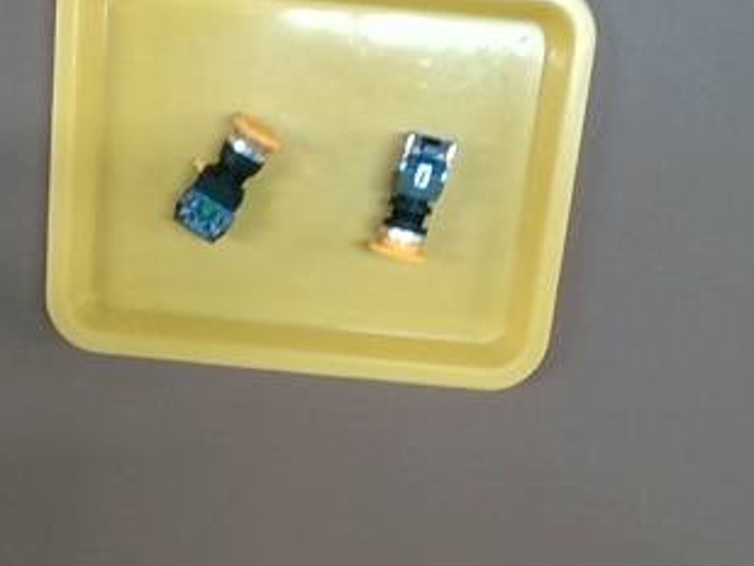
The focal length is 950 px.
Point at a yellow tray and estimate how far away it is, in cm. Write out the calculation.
Position in the image: (181, 37)
Edge pixels: (53, 141), (573, 188)
Size in pixels = sqrt((573 - 53)^2 + (188 - 141)^2) = 522 px
Real size ≈ 33.1 cm
Depth = focal length * real size / size in pixels = 950 * 33.1 / 522 = 60.2 cm
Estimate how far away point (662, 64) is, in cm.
59.8
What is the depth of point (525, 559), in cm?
67.9
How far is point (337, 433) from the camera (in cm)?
66.5
